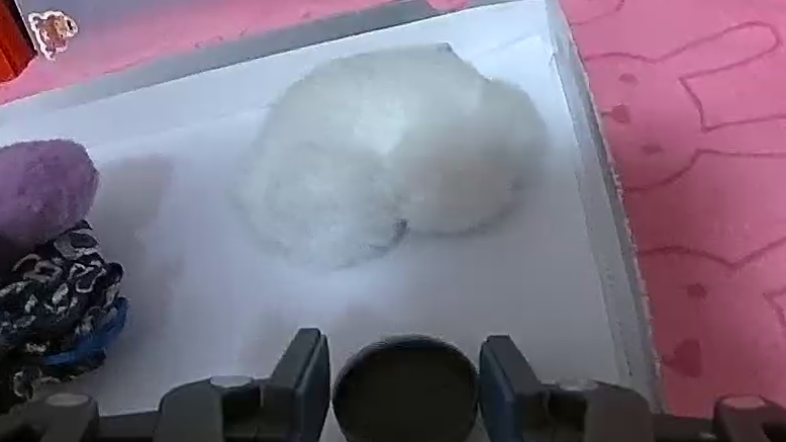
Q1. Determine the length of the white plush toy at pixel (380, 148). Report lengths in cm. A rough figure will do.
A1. around 9 cm

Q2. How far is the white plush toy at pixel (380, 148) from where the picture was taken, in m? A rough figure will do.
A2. That's 0.21 m.

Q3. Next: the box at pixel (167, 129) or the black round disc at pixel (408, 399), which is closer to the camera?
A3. The black round disc is nearer the lens.

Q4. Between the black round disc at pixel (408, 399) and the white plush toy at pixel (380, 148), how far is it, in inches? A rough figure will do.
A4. My estimate is 3 in.

